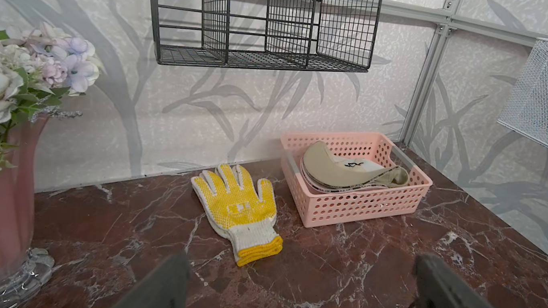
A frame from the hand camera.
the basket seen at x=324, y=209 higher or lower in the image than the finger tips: higher
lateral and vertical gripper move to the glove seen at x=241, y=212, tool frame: 11cm to the left; 29cm down
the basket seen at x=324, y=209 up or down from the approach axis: down
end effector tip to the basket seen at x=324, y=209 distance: 43cm
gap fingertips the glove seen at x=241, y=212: 44cm
